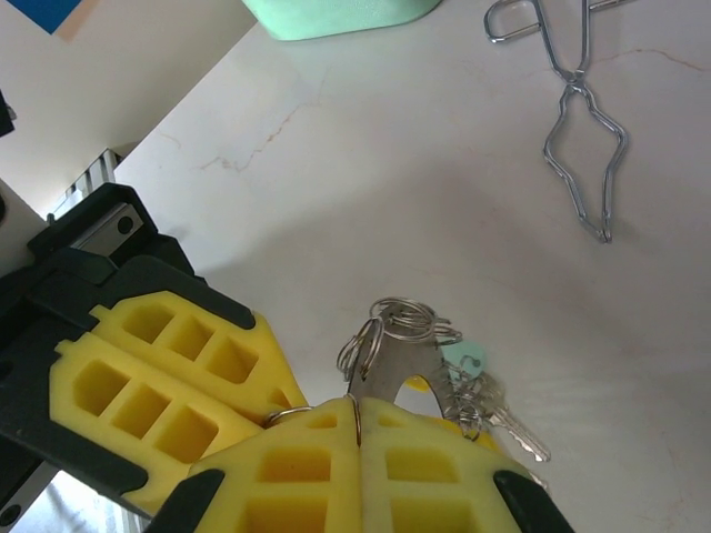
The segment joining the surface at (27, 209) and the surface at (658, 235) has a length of 0.263 m.
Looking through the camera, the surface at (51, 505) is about 0.363 m away.
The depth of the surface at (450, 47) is 0.343 m.
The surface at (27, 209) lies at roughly 0.124 m from the camera.
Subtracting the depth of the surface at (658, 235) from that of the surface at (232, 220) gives 0.178 m.
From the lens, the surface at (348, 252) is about 0.312 m away.
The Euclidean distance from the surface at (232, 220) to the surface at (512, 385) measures 0.276 m.
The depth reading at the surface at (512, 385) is 0.223 m.
